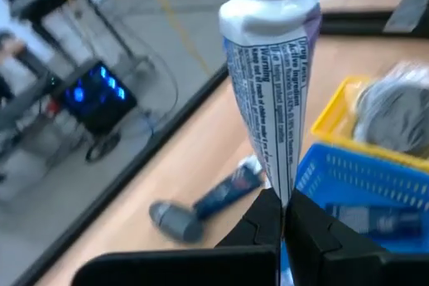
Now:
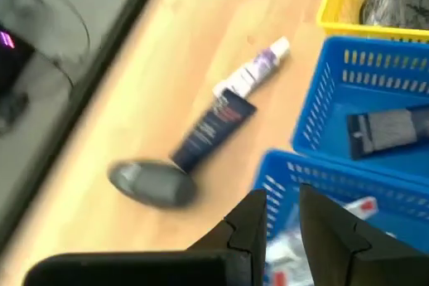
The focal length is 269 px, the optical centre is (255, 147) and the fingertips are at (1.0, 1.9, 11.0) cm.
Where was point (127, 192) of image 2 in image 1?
[156, 223]
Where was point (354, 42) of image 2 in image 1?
[331, 150]
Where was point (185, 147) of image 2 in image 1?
[204, 200]
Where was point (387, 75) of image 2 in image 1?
[359, 177]
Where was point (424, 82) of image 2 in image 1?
[386, 188]
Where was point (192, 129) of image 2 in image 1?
[213, 189]
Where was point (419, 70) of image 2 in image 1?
[380, 178]
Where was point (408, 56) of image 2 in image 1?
[370, 167]
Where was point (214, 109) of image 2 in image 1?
[232, 178]
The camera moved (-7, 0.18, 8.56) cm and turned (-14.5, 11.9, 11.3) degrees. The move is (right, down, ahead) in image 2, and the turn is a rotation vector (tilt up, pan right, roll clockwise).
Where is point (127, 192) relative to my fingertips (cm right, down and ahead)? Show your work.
Match in image 1: (156, 223)
Lens distortion: small
Without the rotation = (156, 223) rotated by (14.5, -11.9, -11.3) degrees = (105, 181)
Parallax in x = 105 - 127 = -22 px
Pixels from centre = 105 - 255 = -150 px
Depth = (focal length · move right - pixels from centre · move ahead) / parallax = (269 · (-7) - (-150) · 8.56) / (-22) = (-1883 - (-1284)) / (-22) = -599 / (-22) = 27.2 cm
Right of the camera = (x - centre x) · depth / focal length = (127 - 255) · 27.2 / 269 = -12.9 cm
Down from the camera = (y - centre y) · depth / focal length = (192 - 147) · 27.2 / 269 = 4.6 cm
Offset = (right, down, depth) - fingertips = (-12.9, 4.6, 27.2) - (1.0, 1.9, 11.0) = (-13.9, 2.7, 16.2) cm
Between the fingers? no
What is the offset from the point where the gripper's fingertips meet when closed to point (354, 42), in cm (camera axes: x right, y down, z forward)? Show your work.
Match in image 1: (331, 150)
Lens distortion: small
Without the rotation = (331, 150) rotated by (14.5, -11.9, -11.3) degrees = (267, 72)
Parallax in x = 267 - 354 = -87 px
Pixels from centre = 267 - 255 = 12 px
Depth = (focal length · move right - pixels from centre · move ahead) / parallax = (269 · (-7) - 12 · 8.56) / (-87) = (-1883 - 102.72) / (-87) = -1985.72 / (-87) = 22.8 cm
Right of the camera = (x - centre x) · depth / focal length = (354 - 255) · 22.8 / 269 = 8.4 cm
Down from the camera = (y - centre y) · depth / focal length = (42 - 147) · 22.8 / 269 = -8.9 cm
Offset = (right, down, depth) - fingertips = (8.4, -8.9, 22.8) - (1.0, 1.9, 11.0) = (7.4, -10.8, 11.8) cm
Between the fingers? no
